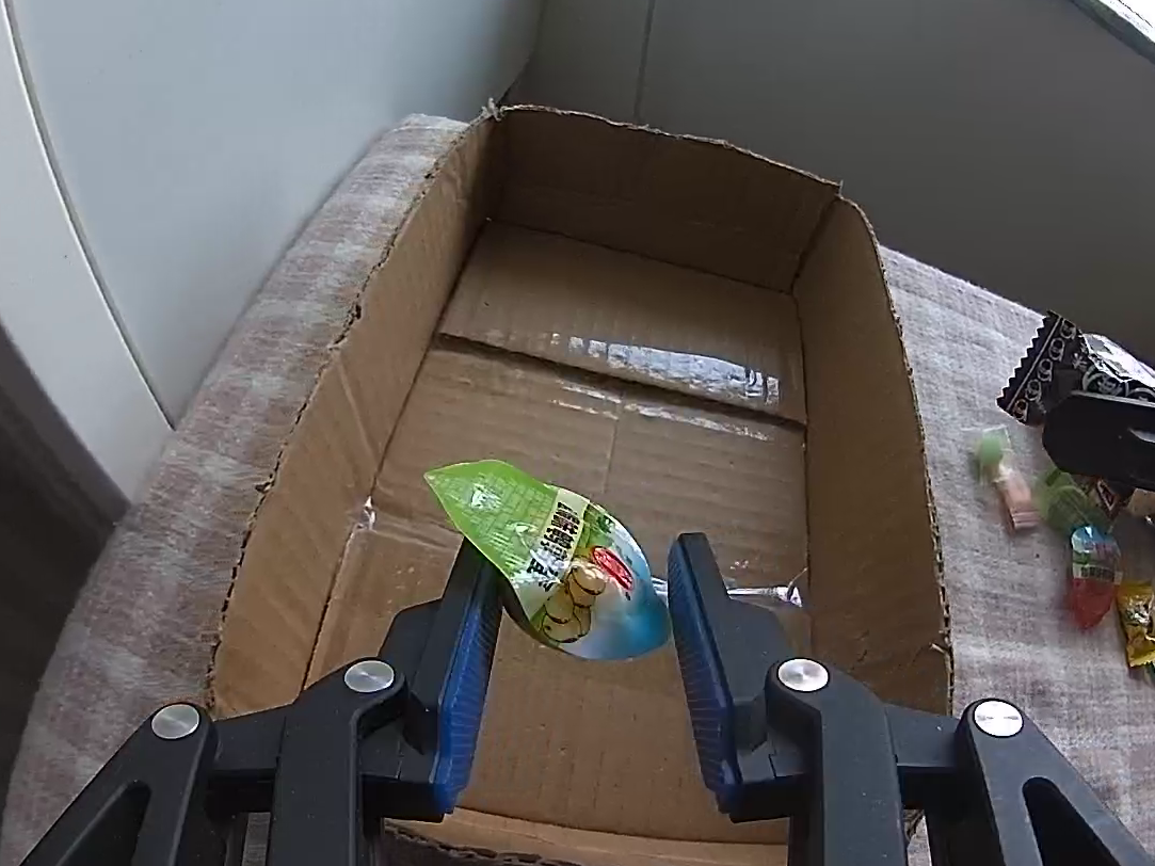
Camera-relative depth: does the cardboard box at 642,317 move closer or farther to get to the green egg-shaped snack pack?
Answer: Closer.
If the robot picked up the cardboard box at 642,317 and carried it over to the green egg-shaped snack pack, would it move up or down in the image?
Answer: Down.
